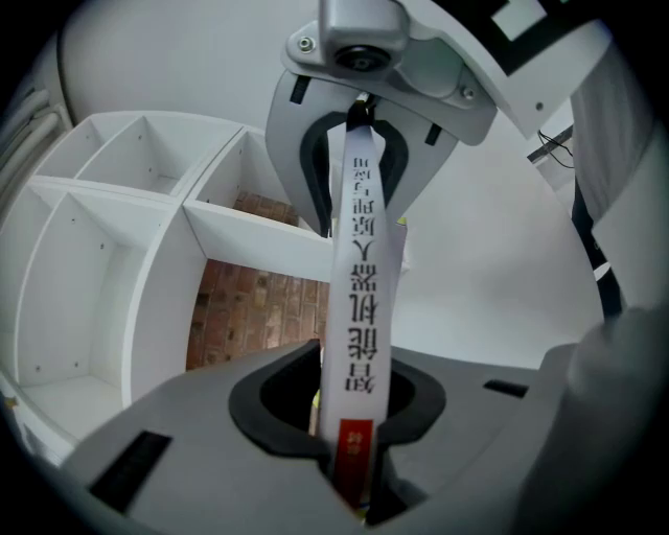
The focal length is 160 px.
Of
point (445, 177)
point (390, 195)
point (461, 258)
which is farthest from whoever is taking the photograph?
point (445, 177)

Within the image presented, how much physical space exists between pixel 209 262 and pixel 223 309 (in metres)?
0.171

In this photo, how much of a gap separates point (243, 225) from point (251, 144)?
0.930 ft

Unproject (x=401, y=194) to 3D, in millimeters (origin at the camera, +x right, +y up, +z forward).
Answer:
(43, 45, 91)

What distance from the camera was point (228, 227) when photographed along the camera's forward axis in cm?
25.9

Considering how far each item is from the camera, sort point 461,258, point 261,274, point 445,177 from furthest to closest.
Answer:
point 261,274
point 445,177
point 461,258

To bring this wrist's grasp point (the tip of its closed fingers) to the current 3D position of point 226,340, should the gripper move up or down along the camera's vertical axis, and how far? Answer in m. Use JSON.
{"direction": "down", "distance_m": 0.185}

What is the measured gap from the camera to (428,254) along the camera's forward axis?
1.206 feet

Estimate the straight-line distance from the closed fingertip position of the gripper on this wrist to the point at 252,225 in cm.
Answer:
24.4

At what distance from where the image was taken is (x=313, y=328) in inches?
22.61

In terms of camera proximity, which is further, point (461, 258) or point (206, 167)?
point (461, 258)

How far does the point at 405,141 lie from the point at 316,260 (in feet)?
1.087

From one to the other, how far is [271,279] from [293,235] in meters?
0.335

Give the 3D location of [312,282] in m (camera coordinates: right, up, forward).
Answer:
(-0.087, -0.069, 0.636)

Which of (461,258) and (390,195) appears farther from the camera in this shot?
(461,258)

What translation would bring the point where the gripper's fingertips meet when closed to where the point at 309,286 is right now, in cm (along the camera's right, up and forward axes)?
(-10.3, -3.2, 51.6)

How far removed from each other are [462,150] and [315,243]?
46.8 centimetres

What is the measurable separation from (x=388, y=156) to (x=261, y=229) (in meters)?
0.246

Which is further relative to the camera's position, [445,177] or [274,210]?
[274,210]

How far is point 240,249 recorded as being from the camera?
1.117 feet

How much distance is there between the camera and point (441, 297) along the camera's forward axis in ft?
1.002

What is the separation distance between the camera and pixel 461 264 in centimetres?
27.9

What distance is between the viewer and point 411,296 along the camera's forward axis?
1.268 feet

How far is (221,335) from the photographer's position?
1.366ft

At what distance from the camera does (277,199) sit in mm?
566

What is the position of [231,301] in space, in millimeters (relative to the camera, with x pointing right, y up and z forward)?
(-340, -120, 468)

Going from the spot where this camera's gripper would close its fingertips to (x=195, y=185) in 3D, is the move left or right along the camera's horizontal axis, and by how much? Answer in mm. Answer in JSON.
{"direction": "left", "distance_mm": 251}
